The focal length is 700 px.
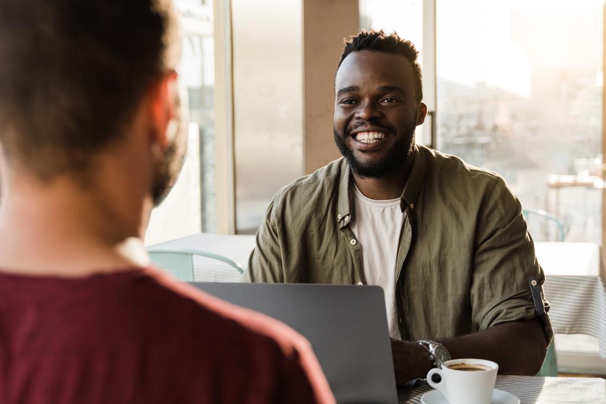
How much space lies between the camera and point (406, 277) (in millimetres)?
1585

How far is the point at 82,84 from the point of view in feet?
1.44

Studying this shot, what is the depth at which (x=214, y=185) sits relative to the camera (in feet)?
13.0

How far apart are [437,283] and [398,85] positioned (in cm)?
49

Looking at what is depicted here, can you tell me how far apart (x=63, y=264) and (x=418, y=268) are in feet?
4.04

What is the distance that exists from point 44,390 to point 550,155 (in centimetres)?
333

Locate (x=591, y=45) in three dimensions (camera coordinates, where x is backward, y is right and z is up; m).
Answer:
(-3.35, 1.39, 0.75)

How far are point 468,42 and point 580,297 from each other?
5.19 ft

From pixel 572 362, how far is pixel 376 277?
2188 millimetres

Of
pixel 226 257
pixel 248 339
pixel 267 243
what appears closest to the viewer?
pixel 248 339

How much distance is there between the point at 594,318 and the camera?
2.39 m

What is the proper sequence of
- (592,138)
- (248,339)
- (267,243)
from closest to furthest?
(248,339), (267,243), (592,138)

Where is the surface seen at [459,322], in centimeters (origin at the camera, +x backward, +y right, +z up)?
(-158, 35, -27)

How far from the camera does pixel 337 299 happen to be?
98 cm

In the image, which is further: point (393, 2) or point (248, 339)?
point (393, 2)

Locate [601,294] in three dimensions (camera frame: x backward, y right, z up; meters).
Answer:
(-2.34, 1.00, -0.31)

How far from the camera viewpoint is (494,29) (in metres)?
3.46

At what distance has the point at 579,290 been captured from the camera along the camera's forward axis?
7.84ft

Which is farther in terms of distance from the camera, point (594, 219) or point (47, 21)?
point (594, 219)

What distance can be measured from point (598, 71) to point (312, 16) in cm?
143

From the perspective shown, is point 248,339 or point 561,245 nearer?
point 248,339

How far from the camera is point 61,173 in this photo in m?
0.44

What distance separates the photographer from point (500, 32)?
3.45 m
